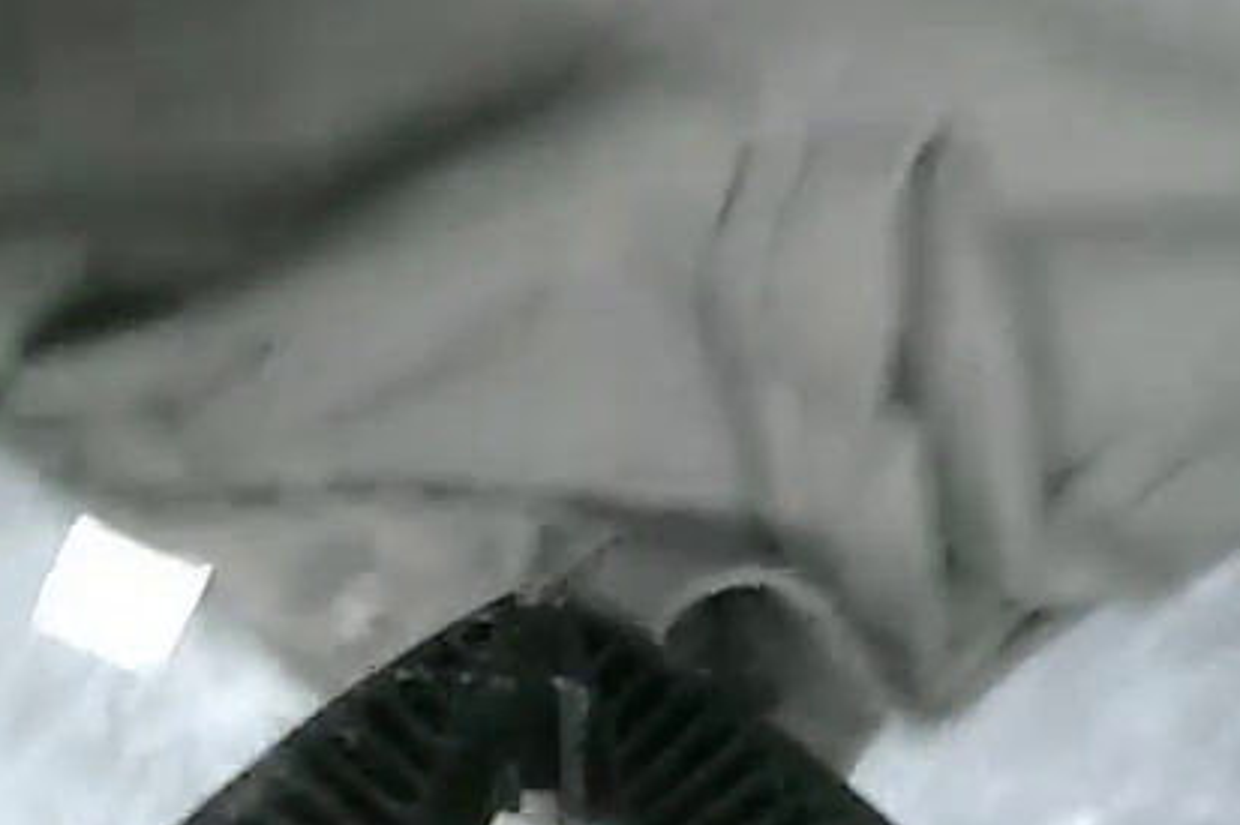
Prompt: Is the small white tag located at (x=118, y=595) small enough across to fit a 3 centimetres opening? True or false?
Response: true

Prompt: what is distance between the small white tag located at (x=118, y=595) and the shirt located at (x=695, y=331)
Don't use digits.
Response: eight centimetres

